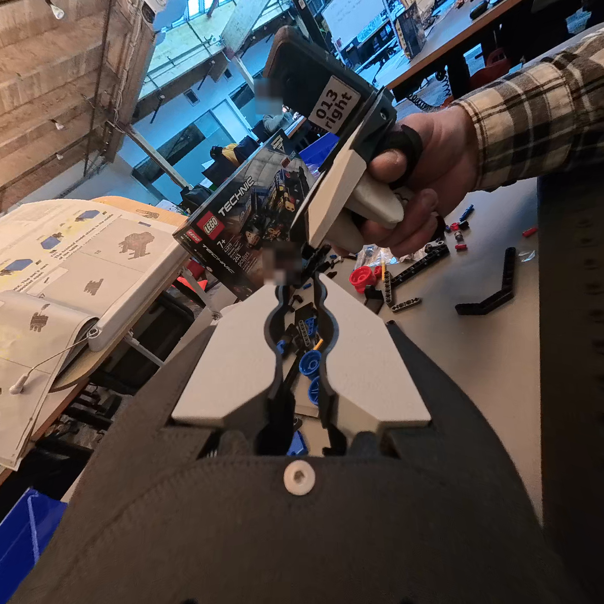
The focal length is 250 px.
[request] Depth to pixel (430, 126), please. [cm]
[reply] 19.1cm.
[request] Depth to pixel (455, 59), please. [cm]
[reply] 122.7cm.
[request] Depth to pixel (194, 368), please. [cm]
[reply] 7.7cm.
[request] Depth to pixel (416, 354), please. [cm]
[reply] 8.2cm.
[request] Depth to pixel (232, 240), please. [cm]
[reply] 36.8cm.
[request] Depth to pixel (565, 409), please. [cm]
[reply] 13.9cm.
